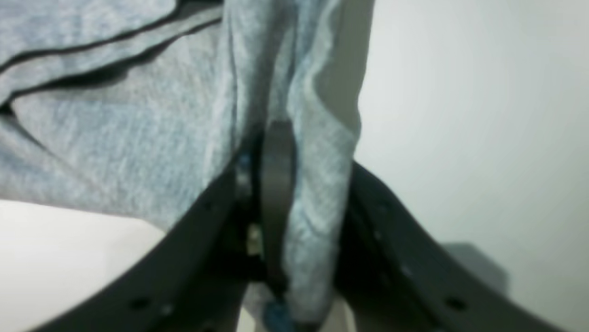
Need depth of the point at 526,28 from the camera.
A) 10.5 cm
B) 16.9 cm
A
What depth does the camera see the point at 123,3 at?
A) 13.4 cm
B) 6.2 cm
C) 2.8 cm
A
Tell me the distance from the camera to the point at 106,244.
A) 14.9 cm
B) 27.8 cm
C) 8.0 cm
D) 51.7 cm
A
